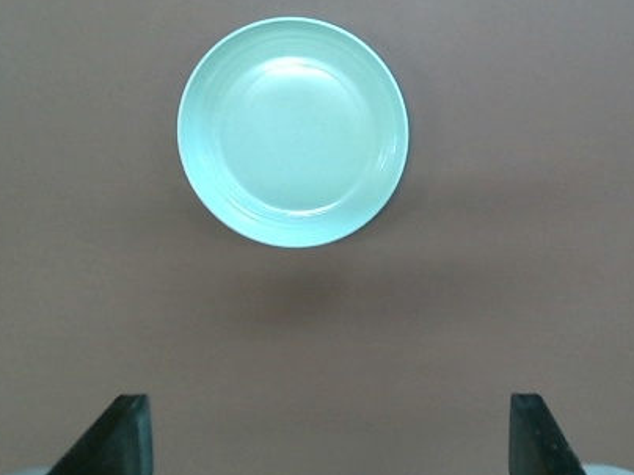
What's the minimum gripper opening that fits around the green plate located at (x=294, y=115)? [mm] approx. 196 millimetres
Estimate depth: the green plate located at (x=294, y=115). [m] approx. 0.538 metres
